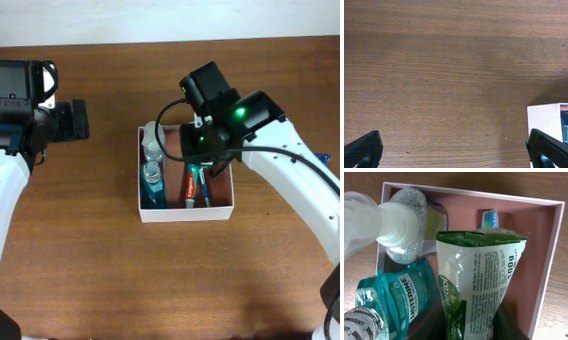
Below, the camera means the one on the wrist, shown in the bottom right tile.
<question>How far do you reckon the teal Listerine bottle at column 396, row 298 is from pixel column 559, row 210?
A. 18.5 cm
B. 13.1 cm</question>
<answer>A</answer>
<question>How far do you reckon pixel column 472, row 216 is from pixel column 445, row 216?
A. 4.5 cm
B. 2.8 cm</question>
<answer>A</answer>
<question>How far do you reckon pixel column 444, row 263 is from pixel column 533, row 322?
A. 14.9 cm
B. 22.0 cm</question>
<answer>A</answer>
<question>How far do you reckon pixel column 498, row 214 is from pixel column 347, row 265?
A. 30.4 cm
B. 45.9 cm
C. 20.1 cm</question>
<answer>A</answer>
